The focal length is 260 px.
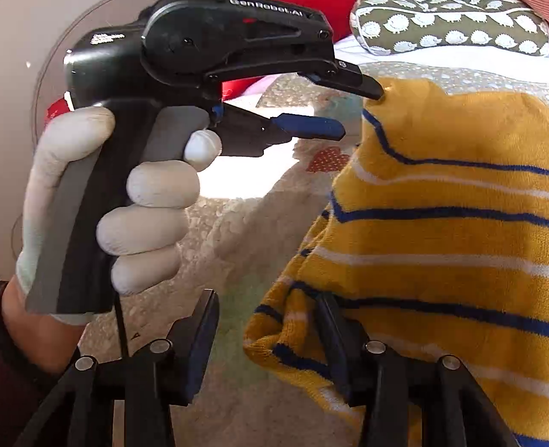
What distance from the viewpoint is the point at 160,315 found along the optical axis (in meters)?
0.233

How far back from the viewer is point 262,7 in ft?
0.288

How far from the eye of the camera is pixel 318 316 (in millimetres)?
109

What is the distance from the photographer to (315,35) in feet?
0.344

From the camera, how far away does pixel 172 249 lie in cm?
11.0

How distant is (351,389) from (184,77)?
13.7 cm

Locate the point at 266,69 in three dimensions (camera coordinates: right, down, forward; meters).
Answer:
(-0.004, -0.078, 0.117)

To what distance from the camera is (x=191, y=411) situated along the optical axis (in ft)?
0.507

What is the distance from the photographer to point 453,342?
10.1 cm

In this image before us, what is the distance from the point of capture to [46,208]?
3.16 inches

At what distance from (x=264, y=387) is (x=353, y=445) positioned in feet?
0.239

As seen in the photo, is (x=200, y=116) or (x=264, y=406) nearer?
(x=200, y=116)

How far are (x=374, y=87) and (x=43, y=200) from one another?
0.626 feet

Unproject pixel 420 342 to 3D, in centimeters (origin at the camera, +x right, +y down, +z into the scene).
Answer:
(7.6, 6.1, 11.1)

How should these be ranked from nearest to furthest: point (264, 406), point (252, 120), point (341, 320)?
point (341, 320) → point (264, 406) → point (252, 120)

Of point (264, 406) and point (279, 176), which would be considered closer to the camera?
point (264, 406)

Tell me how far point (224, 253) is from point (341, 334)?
17.9cm
